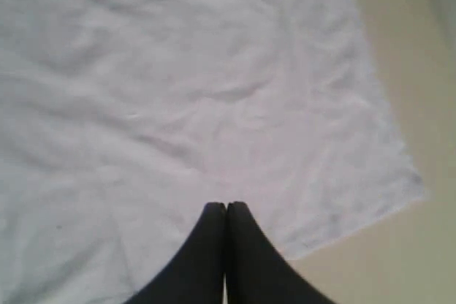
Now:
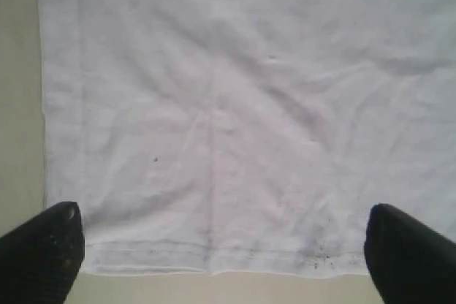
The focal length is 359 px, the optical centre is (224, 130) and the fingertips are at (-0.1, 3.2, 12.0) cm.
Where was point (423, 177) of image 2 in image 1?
[283, 171]
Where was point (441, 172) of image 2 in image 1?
[294, 164]
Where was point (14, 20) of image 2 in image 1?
out of view
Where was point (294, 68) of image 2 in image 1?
[152, 117]
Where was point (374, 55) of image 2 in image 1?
[207, 92]
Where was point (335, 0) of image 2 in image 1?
[164, 60]
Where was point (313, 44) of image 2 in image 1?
[160, 96]
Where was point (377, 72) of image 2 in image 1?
[216, 104]
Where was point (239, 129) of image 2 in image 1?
[124, 177]
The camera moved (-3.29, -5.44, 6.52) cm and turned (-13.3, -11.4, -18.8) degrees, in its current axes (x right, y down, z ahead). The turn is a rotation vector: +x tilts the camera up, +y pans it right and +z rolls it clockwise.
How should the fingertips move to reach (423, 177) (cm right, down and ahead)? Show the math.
Match in image 1: (283, 171)
Lens distortion: small
With the camera's turn undone = (283, 171) rotated by (13.3, 11.4, 18.8) degrees = (355, 118)
Shift in x = 355 - 423 = -68 px
Pixels from centre = 355 - 224 = 131 px
Depth = (focal length * move right - pixels from centre * move ahead) / shift = (359 * (-3.29) - 131 * 6.52) / (-68) = (-1181.11 - 854.12) / (-68) = -2035.23 / (-68) = 29.9 cm
Right of the camera ~ 16.3 cm
Down from the camera ~ 3.9 cm
Offset = (right, down, depth) - fingertips = (16.3, 3.9, 29.9) - (-0.1, 3.2, 12.0) = (16.4, 0.7, 17.9) cm
If I closed now, would that point be between the fingertips? no
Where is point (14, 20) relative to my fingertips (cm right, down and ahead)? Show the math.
Match in image 1: out of view, so can't triangulate
Depth by eye ~ 24.8 cm
Right of the camera = (x - centre x) * depth / focal length = (14 - 224) * 24.8 / 359 = -14.5 cm
Down from the camera = (y - centre y) * depth / focal length = (20 - 130) * 24.8 / 359 = -7.6 cm
Offset = (right, down, depth) - fingertips = (-14.5, -7.6, 24.8) - (-0.1, 3.2, 12.0) = (-14.4, -10.8, 12.8) cm
If I closed now, would that point be between the fingertips? no
